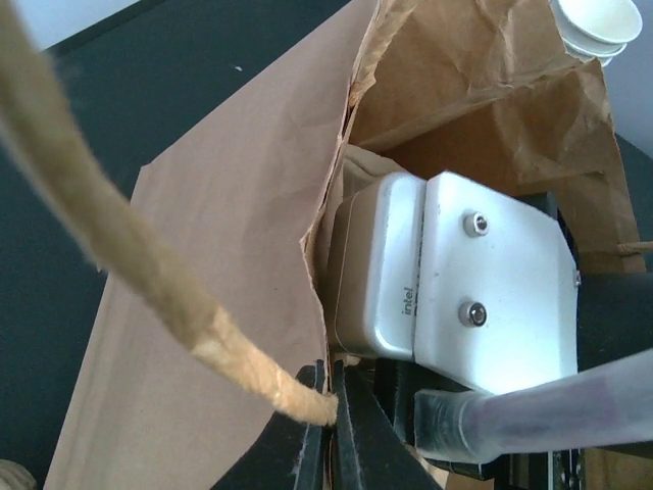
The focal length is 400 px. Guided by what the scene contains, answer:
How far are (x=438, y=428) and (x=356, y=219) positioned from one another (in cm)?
4.6

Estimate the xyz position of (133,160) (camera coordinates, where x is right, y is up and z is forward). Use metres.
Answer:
(-0.205, 0.092, 0.420)

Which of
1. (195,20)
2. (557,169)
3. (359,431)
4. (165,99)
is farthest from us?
(195,20)

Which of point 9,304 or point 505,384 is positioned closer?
point 505,384

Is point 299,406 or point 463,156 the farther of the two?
point 463,156

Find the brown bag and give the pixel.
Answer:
(224, 235)

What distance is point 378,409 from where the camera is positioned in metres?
0.07

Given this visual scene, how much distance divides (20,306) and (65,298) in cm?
3.6

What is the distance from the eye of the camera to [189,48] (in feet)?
1.60

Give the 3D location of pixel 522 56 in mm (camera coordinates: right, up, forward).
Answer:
(77, 76, 157)

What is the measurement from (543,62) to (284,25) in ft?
1.50

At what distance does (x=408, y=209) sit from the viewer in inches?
3.29

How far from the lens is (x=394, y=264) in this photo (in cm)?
7.9

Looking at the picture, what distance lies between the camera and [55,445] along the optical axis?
12.42 inches

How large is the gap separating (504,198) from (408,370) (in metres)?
0.04

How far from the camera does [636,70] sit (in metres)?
0.53

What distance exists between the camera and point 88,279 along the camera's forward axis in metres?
0.37

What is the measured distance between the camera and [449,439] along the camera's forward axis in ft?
0.24
